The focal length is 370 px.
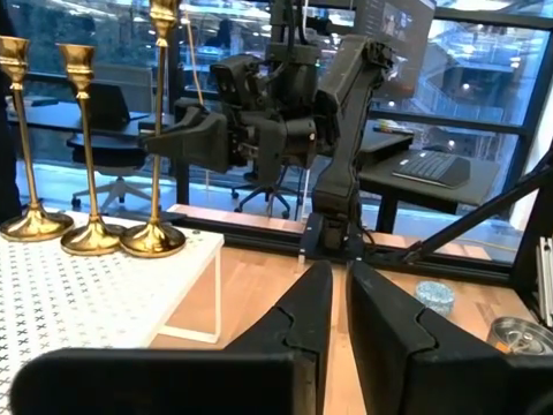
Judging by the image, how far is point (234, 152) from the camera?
1.293 feet

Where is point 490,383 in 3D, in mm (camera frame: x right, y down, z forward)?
(22, 18, 36)

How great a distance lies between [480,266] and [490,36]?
3.136 metres

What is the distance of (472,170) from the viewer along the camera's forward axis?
1.255m

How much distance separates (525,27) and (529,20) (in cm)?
6.3

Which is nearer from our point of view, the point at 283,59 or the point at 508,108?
the point at 283,59

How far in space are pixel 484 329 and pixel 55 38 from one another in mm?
4056

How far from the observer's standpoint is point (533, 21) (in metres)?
2.959

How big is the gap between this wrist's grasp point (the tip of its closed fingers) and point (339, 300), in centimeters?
51.8

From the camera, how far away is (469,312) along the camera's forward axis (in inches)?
23.33

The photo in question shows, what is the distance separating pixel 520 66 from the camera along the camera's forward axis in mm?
3070

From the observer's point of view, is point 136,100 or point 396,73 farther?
point 136,100

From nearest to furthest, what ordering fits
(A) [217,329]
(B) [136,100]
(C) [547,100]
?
(A) [217,329], (B) [136,100], (C) [547,100]

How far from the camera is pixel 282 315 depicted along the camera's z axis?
7.0cm

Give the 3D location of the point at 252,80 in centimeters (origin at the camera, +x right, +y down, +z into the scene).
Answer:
(-2.4, -13.1, 38.8)

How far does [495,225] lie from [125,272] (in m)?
3.405

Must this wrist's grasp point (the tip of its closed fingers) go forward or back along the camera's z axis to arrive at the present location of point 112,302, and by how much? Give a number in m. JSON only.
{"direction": "forward", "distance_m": 0.206}

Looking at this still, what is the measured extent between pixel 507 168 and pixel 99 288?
378.2 centimetres

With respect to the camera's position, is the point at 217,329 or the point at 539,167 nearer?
the point at 217,329

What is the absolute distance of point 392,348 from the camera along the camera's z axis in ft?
0.211

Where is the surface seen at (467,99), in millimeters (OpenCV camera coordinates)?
(1687, -953, 3183)

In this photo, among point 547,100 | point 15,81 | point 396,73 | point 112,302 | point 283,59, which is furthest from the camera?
point 547,100

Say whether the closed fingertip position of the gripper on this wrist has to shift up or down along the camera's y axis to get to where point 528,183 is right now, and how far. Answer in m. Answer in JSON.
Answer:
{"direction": "up", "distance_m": 0.060}

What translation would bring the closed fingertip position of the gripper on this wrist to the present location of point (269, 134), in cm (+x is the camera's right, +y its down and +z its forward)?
(-2.4, -8.9, 24.7)

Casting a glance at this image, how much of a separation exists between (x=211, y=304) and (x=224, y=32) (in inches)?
124.99

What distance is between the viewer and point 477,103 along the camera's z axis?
318.1 cm

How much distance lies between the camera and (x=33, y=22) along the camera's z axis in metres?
3.426
